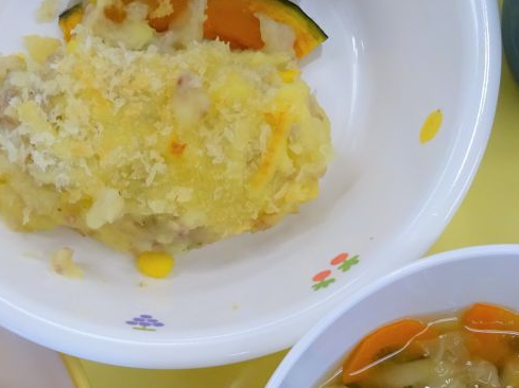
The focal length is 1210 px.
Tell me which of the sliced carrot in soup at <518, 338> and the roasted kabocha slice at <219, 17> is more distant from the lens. the roasted kabocha slice
